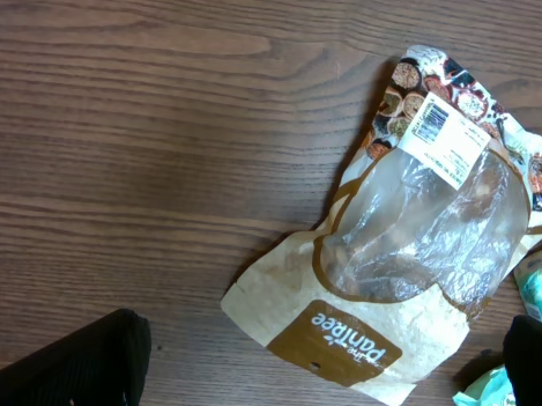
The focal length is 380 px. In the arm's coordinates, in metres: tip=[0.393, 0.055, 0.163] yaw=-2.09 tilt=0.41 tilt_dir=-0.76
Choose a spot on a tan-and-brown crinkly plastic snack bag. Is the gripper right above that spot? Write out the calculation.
Tan-and-brown crinkly plastic snack bag: pixel (359, 300)
Spot straight below the gripper: (299, 238)
Offset right in the picture ~ 0.035 m
Offset up in the picture ~ -0.034 m
Picture right, in the arm's axes = (cos(yaw), sin(yaw)) = (cos(-2.09), sin(-2.09)) = (-0.496, -0.868)
Picture up, in the arm's axes = (-sin(yaw), cos(yaw)) = (0.868, -0.496)
Move = offset right * picture right + offset up * picture up = 0.035 * (-0.496, -0.868) + (-0.034) * (0.868, -0.496) = (-0.047, -0.014) m
Goal = tip + move = (0.393, 0.055) + (-0.047, -0.014) = (0.346, 0.041) m
Length of the move = sqrt((-0.047)**2 + (-0.014)**2) = 0.049 m
Lined up (within 0.02 m)? 0.049 >= 0.02, so no
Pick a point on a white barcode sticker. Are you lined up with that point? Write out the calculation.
White barcode sticker: pixel (444, 140)
Spot straight below the gripper: (299, 238)
Offset right in the picture ~ 0.083 m
Offset up in the picture ~ 0.062 m
Picture right, in the arm's axes = (cos(yaw), sin(yaw)) = (cos(-2.09), sin(-2.09)) = (-0.496, -0.868)
Picture up, in the arm's axes = (-sin(yaw), cos(yaw)) = (0.868, -0.496)
Move = offset right * picture right + offset up * picture up = 0.083 * (-0.496, -0.868) + 0.062 * (0.868, -0.496) = (0.013, -0.103) m
Goal = tip + move = (0.393, 0.055) + (0.013, -0.103) = (0.406, -0.048) m
Length of the move = sqrt(0.013**2 + (-0.103)**2) = 0.104 m
Lined up (within 0.02 m)? 0.104 >= 0.02, so no
